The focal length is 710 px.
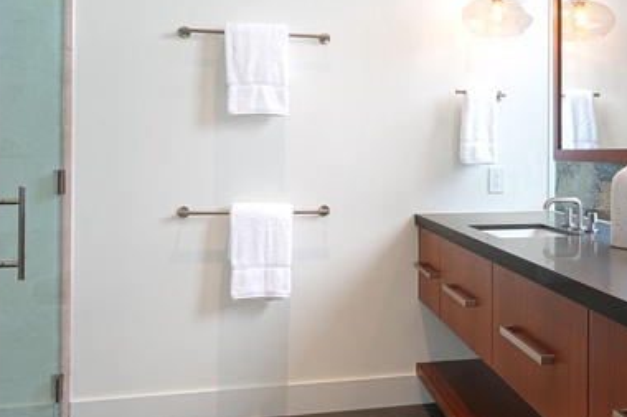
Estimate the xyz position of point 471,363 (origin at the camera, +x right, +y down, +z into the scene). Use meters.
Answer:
(0.69, 0.66, 3.02)

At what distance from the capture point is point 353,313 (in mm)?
3034

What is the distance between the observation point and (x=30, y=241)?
2.59m

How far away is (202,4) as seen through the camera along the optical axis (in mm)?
2880

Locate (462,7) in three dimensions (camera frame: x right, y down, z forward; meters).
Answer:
(0.65, -0.88, 2.96)

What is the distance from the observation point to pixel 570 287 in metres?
1.42

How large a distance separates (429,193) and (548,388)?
149 cm

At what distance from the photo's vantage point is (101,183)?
2.90 m

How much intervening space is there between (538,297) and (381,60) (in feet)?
5.17

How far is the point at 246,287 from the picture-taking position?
285cm

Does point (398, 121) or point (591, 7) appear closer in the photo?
point (591, 7)

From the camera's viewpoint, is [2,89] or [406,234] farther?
[406,234]

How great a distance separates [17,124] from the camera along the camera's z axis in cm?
243

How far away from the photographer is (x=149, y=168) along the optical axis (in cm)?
291

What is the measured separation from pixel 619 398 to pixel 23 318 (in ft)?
6.63

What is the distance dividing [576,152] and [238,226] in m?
1.36

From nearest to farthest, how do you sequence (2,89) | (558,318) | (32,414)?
(558,318) → (2,89) → (32,414)

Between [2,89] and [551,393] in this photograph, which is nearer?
[551,393]

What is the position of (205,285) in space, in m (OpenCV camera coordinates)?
(-0.40, 0.30, 2.97)

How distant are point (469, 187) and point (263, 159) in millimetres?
882

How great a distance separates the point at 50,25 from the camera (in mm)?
2729

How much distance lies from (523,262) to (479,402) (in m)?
1.00

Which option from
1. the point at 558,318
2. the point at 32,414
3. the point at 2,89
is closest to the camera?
the point at 558,318
